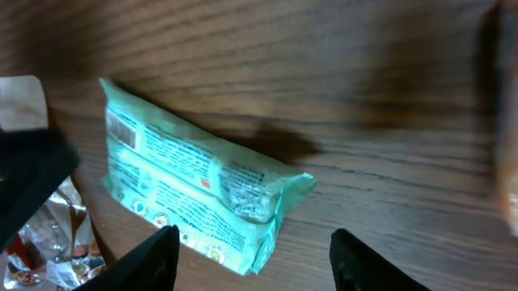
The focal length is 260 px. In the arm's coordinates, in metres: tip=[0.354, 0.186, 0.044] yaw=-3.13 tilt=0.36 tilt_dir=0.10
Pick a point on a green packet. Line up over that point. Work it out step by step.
Green packet: at (193, 181)
Going straight down, the gripper lands at: (279, 194)
Error right in the image ≈ -0.047 m
Error up in the image ≈ -0.005 m (as if seen from straight overhead; perspective puts the point's pixel above the landing spot)
Image right, in the arm's axes = (cos(yaw), sin(yaw)) = (cos(-3.13), sin(-3.13)) = (-1.000, -0.012)
Image up, in the arm's axes = (-sin(yaw), cos(yaw)) = (0.012, -1.000)
Move = error right * image right + error up * image up = -0.047 * (-1.000, -0.012) + (-0.005) * (0.012, -1.000) = (0.047, 0.006) m
Goal = tip + move = (0.354, 0.186) + (0.047, 0.006) = (0.401, 0.192) m
Length of the move = sqrt(0.047^2 + 0.006^2) = 0.047 m
Lined up already (within 0.02 m)? 0.047 >= 0.02, so no
